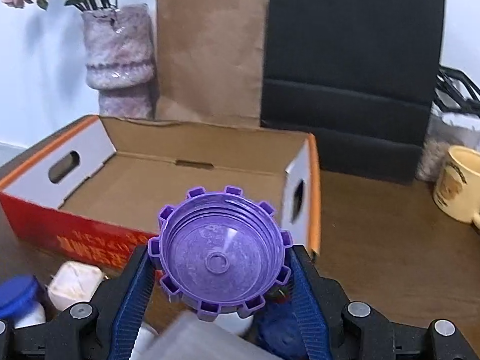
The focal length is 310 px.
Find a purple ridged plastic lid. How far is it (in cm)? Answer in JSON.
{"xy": [220, 247], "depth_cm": 11.0}
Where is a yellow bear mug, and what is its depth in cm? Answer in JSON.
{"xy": [467, 190], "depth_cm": 30.5}
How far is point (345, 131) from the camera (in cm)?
41.1
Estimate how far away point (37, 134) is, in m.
0.802
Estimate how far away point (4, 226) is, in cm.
31.7
